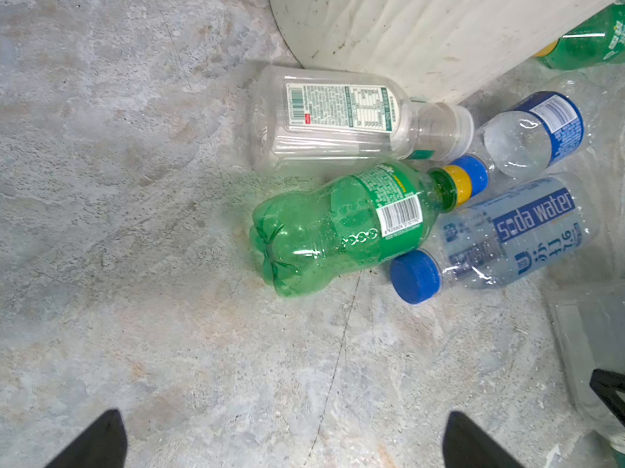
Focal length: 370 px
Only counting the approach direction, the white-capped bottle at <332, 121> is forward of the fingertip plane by 0.169 m.
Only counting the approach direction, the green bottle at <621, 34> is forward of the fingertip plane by 0.301 m.
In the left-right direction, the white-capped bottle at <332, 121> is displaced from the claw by 0.034 m to the right.
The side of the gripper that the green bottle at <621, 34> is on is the right.
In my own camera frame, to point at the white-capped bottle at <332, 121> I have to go up.
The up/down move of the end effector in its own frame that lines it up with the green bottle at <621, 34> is 0.080 m up.
